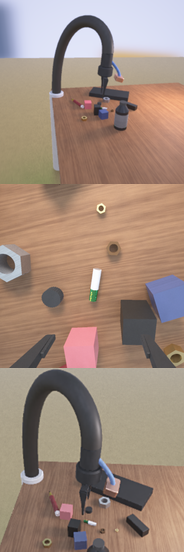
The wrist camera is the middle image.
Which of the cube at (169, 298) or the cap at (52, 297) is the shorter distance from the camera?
cube

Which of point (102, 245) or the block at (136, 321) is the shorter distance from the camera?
block at (136, 321)

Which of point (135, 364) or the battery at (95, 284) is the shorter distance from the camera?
battery at (95, 284)

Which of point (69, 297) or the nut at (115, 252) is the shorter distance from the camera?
nut at (115, 252)

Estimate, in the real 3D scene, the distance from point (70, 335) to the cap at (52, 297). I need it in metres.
0.059

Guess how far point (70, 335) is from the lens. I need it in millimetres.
199

